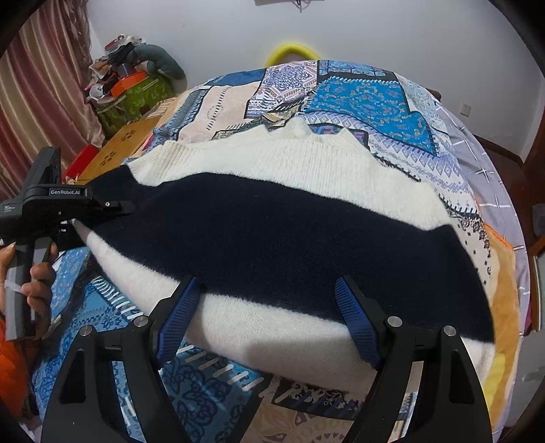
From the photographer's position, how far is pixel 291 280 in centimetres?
12.2

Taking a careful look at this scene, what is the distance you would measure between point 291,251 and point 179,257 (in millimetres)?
79

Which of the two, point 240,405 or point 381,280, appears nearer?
point 240,405

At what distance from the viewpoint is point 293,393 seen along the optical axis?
0.095m

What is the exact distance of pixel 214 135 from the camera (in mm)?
481

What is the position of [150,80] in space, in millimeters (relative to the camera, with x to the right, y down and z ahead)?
(-859, -1089, 1100)

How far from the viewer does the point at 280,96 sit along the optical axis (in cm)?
45.9

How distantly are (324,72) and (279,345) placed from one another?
62.3cm

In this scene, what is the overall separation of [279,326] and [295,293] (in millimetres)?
22

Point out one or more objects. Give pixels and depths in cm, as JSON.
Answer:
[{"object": "bedspread", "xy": [368, 98], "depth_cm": 37.5}, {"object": "sweater", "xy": [272, 231], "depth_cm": 14.3}]

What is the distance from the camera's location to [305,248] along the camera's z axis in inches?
5.25

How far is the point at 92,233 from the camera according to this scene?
176 millimetres

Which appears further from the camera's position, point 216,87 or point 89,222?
point 216,87

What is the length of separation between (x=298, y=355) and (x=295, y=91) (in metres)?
0.555

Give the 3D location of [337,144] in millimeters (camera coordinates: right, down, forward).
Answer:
(74, -85, 198)

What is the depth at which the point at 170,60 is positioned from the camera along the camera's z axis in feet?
3.480

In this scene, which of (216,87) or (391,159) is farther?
(216,87)

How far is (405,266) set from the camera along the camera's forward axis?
120mm
